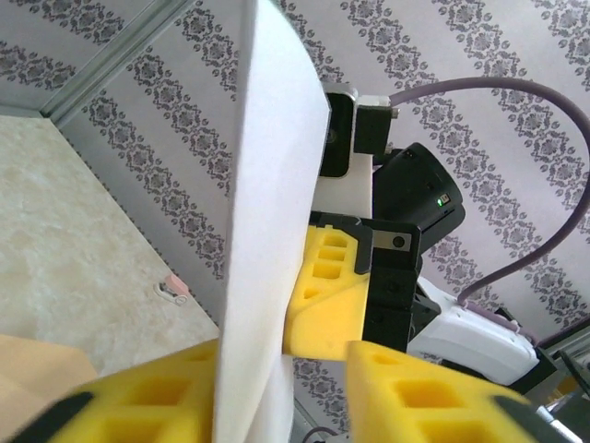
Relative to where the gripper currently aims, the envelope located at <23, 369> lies 28.6 cm left and 23.5 cm down.
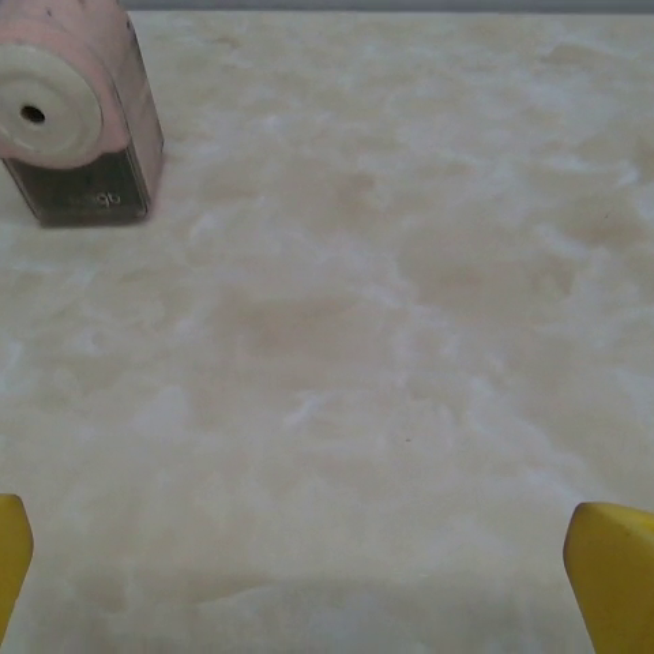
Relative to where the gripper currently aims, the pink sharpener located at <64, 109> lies 8.6 cm left and 5.9 cm up.
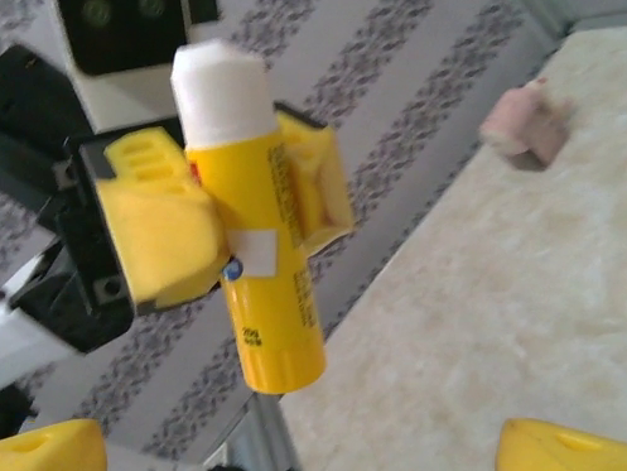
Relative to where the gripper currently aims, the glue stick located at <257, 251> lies 1.1 cm left and 1.9 cm up.
